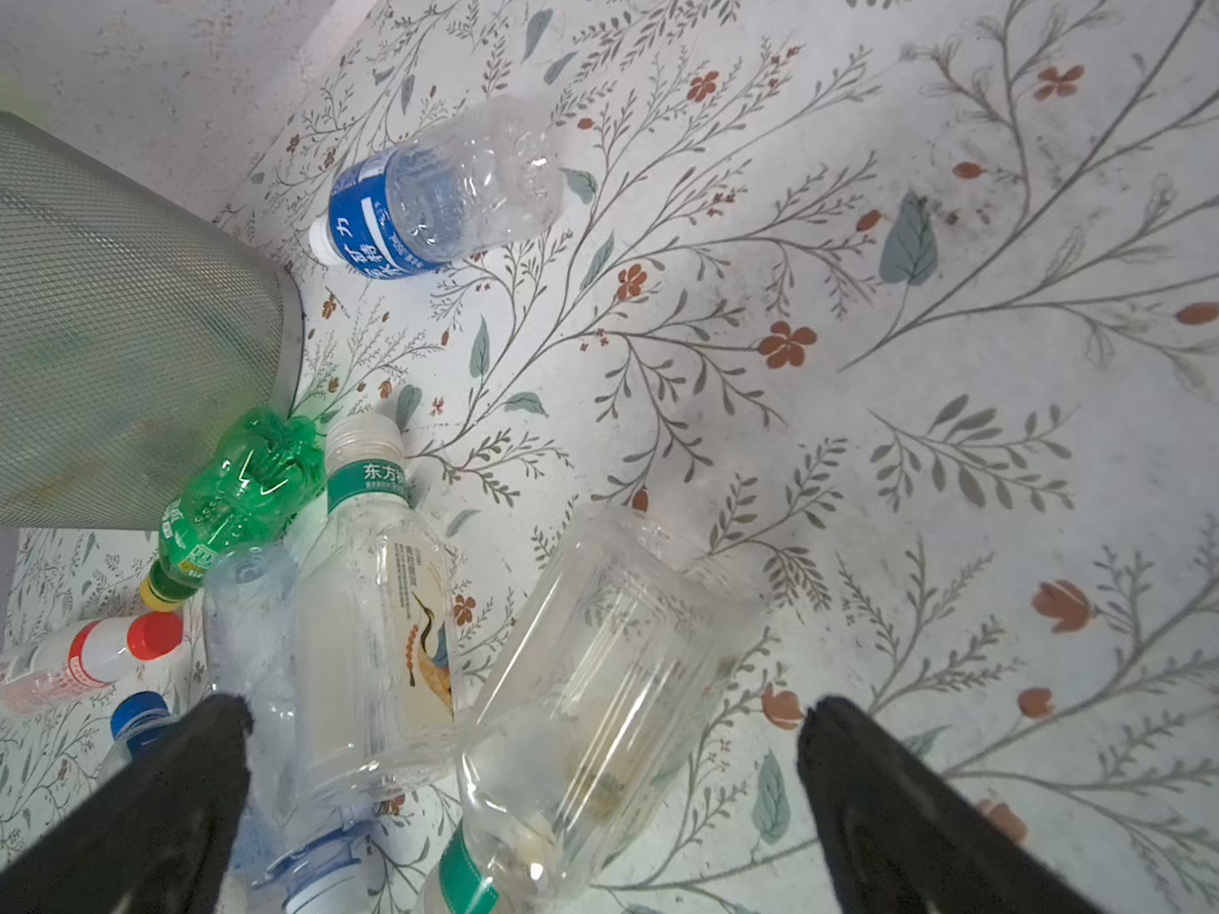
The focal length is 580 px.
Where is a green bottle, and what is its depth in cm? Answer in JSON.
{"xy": [260, 479], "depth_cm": 34.4}
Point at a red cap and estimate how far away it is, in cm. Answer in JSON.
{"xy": [156, 631], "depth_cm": 42.1}
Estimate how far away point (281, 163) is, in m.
0.528
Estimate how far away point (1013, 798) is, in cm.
15.4
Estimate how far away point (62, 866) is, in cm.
6.1
